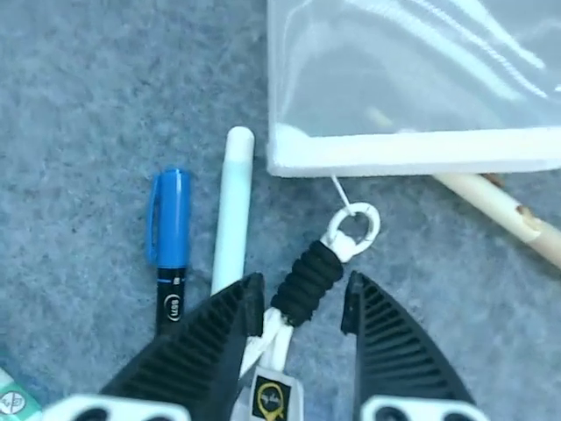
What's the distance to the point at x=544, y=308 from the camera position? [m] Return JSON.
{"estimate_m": 0.154}

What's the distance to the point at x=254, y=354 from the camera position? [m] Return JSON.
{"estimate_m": 0.149}

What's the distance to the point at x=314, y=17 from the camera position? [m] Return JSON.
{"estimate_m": 0.165}

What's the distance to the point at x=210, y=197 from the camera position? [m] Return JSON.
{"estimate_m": 0.169}

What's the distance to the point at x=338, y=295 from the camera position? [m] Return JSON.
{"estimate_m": 0.163}

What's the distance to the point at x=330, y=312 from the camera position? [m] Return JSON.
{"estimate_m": 0.163}

